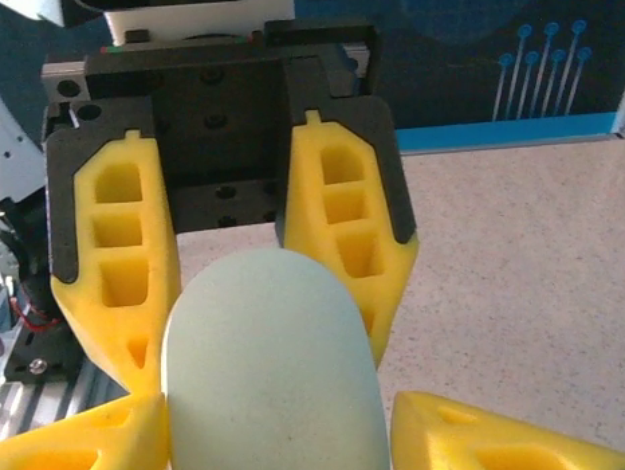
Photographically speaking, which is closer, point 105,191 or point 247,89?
point 105,191

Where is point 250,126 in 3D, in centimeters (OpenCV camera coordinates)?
(-1.8, -3.1, 15.2)

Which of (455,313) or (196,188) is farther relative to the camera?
(455,313)

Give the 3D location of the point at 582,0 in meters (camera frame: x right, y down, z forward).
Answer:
(0.359, -0.312, 0.713)

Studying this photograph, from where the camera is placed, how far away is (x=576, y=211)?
635 millimetres

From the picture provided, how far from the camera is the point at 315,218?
12.6cm

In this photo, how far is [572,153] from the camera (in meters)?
0.73

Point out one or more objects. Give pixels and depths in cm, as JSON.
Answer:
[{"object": "case", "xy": [274, 395], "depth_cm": 9.3}]

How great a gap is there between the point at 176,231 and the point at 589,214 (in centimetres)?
58.8

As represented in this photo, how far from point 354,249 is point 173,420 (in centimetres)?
5.8

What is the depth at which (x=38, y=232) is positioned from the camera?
1.425 feet

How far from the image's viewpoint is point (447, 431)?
0.07m

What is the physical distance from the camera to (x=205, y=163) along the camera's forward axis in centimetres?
15.7

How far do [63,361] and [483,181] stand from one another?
53.0 cm

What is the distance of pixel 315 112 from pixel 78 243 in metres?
0.07

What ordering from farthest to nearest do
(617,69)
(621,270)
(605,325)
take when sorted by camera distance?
(617,69), (621,270), (605,325)

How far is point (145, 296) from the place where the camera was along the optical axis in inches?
4.63

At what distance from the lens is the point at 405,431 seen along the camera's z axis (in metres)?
0.09
